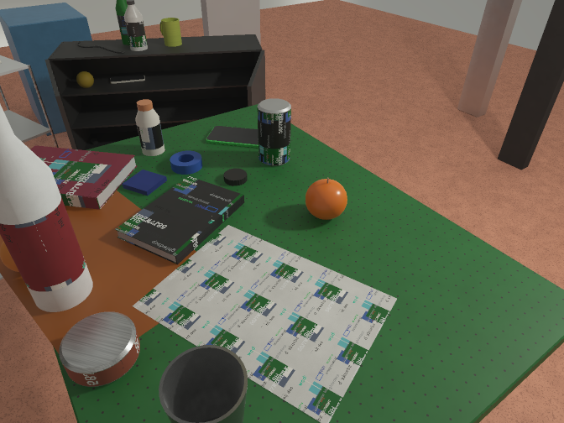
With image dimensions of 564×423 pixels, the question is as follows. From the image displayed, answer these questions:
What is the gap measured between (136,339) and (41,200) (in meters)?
0.193

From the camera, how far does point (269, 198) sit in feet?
2.555

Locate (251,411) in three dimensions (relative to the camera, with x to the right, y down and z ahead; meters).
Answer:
(-0.033, 0.217, 0.459)

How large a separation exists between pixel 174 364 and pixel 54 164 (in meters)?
0.603

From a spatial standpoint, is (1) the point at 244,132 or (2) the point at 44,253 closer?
(2) the point at 44,253

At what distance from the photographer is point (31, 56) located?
2.419 meters

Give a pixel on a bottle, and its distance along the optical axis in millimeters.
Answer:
(149,128), 861 millimeters

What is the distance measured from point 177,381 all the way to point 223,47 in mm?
1618

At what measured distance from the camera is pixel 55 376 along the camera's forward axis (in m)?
1.361

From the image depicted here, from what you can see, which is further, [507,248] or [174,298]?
[507,248]

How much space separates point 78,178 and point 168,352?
0.423m

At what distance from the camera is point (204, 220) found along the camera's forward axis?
0.696 metres

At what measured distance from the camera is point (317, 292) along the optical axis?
59.7 centimetres

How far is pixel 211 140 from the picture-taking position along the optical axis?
37.03 inches

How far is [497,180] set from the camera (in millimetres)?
2323

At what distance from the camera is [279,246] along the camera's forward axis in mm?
674

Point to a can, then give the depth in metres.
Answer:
[100,348], 0.479 metres

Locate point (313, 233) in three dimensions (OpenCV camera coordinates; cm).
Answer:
(5.2, 3.7, 70.0)
